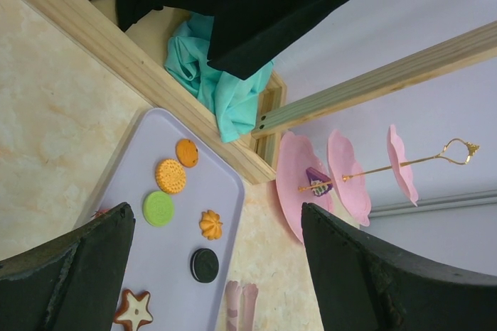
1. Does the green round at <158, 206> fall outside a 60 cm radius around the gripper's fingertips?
no
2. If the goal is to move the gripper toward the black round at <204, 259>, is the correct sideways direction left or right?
left
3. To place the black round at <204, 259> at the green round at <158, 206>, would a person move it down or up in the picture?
up
